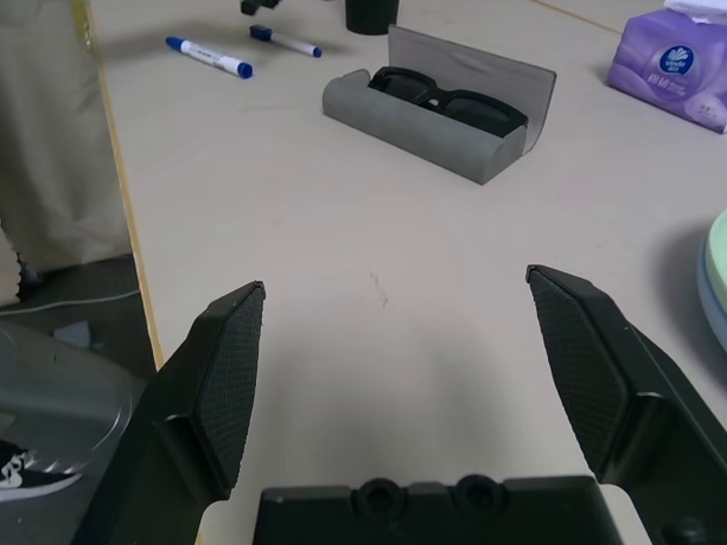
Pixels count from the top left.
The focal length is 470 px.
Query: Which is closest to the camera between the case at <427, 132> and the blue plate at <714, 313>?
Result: I'd say the blue plate.
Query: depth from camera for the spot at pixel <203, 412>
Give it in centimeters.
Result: That's 8 cm.
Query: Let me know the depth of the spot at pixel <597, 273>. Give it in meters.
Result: Estimated at 0.26 m.
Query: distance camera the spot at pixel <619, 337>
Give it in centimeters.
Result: The spot at pixel <619, 337> sits about 9 cm away.
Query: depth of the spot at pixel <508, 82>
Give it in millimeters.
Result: Its depth is about 359 mm.
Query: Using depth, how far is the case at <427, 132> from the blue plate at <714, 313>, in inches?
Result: ~8 in
